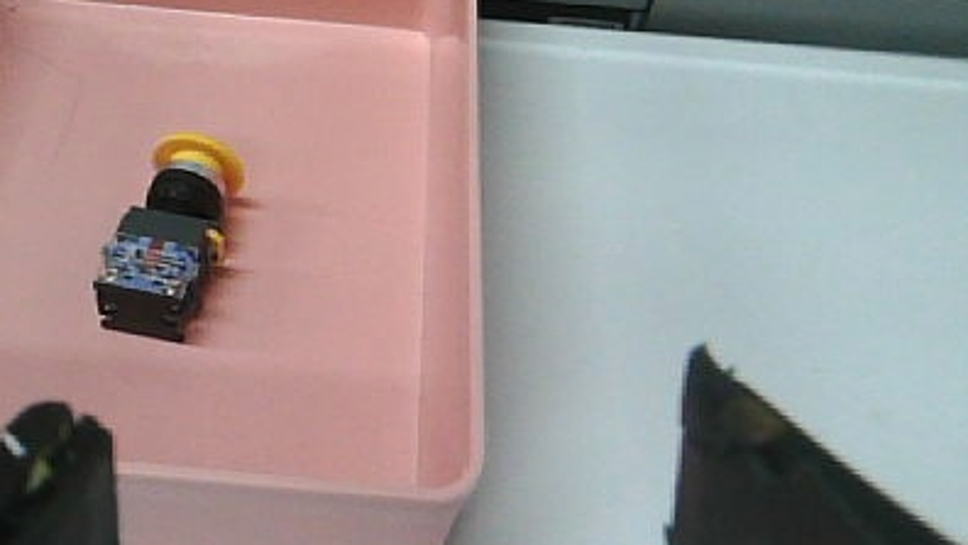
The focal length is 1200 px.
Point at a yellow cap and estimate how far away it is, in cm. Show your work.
Position in the image: (184, 145)
Opposite edges: (159, 142), (244, 173)
Size in the image = √((244 - 159)² + (173 - 142)²) = 90 px
Actual size ≈ 3.7 cm
Distance from the camera = focal length · actual size / size in the image = 1200 · 3.7 / 90 = 49.3 cm
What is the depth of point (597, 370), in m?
0.468
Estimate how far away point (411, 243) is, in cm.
50.2
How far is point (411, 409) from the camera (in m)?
0.445
